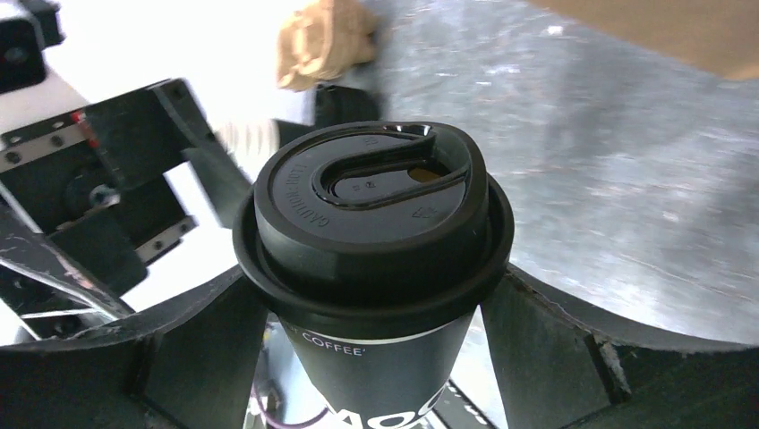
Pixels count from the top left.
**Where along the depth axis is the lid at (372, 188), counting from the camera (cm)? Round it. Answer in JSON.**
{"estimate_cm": 11}

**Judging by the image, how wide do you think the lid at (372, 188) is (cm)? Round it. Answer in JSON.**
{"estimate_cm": 6}

